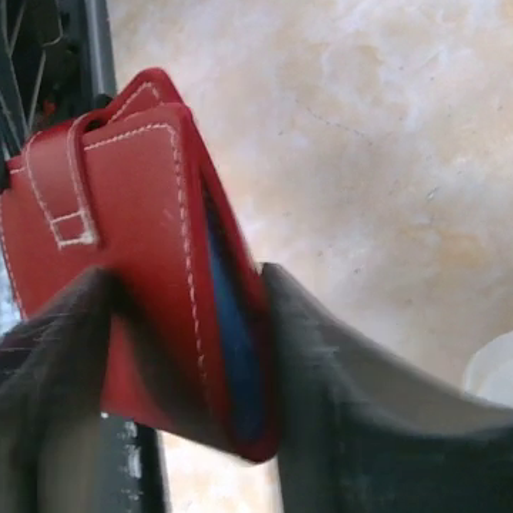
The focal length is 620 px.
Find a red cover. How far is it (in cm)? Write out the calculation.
Location: (103, 201)
Edge pixels: (68, 121), (201, 441)
Size in the image = sqrt((201 - 68)**2 + (441 - 121)**2) = 347 px
Actual size ~ 7.6 cm
Distance = focal length * actual size / size in the image = 620 * 7.6 / 347 = 13.6 cm
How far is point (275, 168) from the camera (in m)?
0.328
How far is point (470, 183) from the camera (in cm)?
25.1
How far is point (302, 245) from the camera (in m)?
0.299
